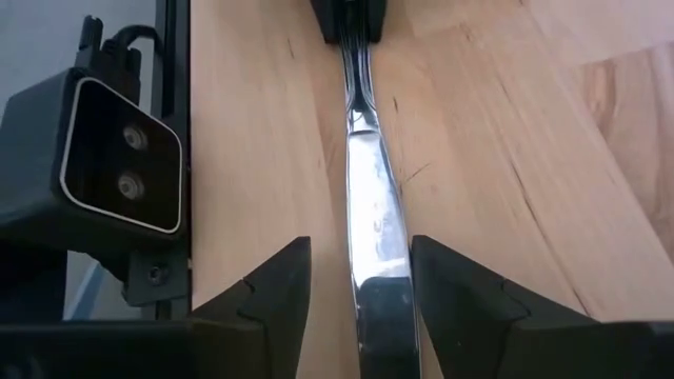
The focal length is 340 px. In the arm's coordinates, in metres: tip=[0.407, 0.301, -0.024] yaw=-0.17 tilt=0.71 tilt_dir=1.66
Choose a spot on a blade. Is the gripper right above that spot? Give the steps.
Blade: pixel (375, 211)
Spot straight below the gripper: (366, 249)
Offset right in the image ≈ 0.003 m
Offset up in the image ≈ 0.012 m
Image right, in the arm's axes = (cos(yaw), sin(yaw)) = (cos(-0.17), sin(-0.17)) = (0.986, -0.169)
Image up, in the arm's axes = (-sin(yaw), cos(yaw)) = (0.169, 0.986)
Move = offset right × image right + offset up × image up = 0.003 × (0.986, -0.169) + 0.012 × (0.169, 0.986) = (0.005, 0.011) m
Target = tip + move = (0.407, 0.301) + (0.005, 0.011) = (0.412, 0.312) m
Length of the move = √(0.005² + 0.011²) = 0.012 m
Lined up (within 0.02 m)? 0.012 < 0.02, so yes
